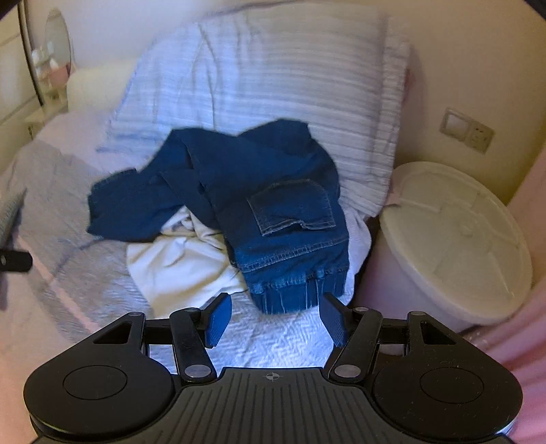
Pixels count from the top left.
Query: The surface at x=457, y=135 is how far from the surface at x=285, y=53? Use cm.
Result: 55.0 centimeters
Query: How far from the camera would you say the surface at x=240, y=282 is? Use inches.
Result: 15.2 inches
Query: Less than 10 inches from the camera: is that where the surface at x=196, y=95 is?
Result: no
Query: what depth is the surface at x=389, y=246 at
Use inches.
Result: 18.8 inches
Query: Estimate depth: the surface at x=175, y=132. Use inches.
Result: 20.4 inches
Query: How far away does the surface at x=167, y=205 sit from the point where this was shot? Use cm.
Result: 46.5 centimeters
